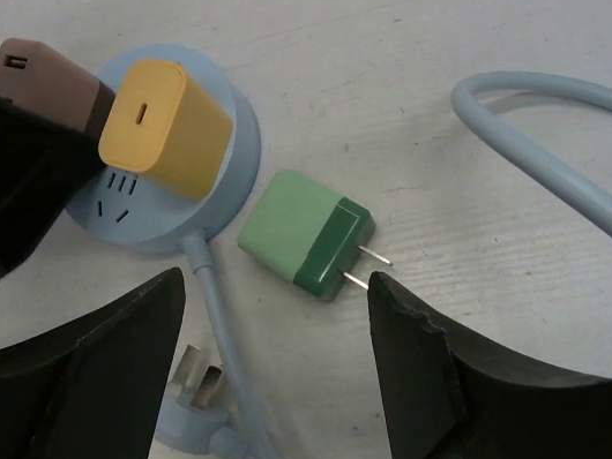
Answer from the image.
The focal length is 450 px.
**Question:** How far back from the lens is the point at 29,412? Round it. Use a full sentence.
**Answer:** The range from the camera to the point at 29,412 is 0.06 meters.

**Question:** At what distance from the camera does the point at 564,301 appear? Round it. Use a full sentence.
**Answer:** The z-distance from the camera to the point at 564,301 is 0.18 meters.

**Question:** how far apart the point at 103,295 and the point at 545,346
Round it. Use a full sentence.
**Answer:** The segment joining the point at 103,295 and the point at 545,346 has a length of 0.21 meters.

